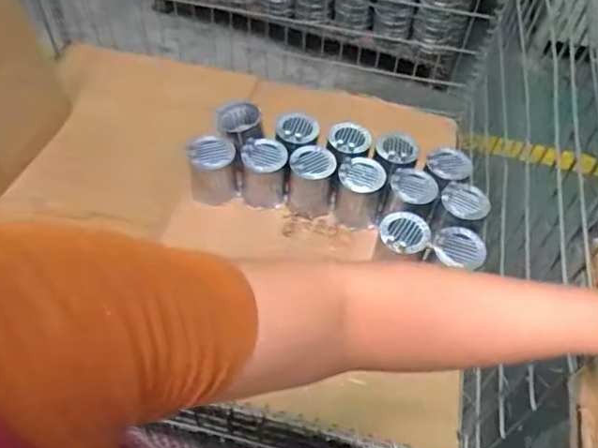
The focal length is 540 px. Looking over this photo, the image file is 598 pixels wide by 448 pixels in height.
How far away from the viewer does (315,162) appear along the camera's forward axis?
3.338 ft

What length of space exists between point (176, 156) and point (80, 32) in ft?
3.957

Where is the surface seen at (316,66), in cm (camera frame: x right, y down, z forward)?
(5.7, -50.3, 173.4)

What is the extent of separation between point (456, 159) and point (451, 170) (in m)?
0.030

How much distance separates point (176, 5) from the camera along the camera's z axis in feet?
6.492

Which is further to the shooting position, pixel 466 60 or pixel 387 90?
pixel 387 90

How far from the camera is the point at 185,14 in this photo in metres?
2.025

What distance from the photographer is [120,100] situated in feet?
4.693

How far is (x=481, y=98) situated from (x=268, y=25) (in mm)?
847

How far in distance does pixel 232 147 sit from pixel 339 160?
203 millimetres

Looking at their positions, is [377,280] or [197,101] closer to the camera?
[377,280]

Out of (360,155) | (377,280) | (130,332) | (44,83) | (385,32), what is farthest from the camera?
(385,32)

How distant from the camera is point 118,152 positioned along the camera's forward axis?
1.497 m

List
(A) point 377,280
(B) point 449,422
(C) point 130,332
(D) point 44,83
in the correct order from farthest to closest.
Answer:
(D) point 44,83, (B) point 449,422, (A) point 377,280, (C) point 130,332

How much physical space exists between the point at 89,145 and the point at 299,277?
50.43 inches

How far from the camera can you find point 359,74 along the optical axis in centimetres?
170.0

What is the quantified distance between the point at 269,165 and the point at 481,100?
0.634 metres

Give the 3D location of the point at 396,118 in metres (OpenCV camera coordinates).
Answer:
(0.269, -0.291, 1.500)

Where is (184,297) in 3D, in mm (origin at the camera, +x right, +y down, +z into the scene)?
(-55, 36, 261)

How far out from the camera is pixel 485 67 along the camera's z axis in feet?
4.376

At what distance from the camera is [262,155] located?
3.416 ft

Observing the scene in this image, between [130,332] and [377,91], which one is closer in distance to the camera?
[130,332]

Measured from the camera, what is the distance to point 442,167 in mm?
1022
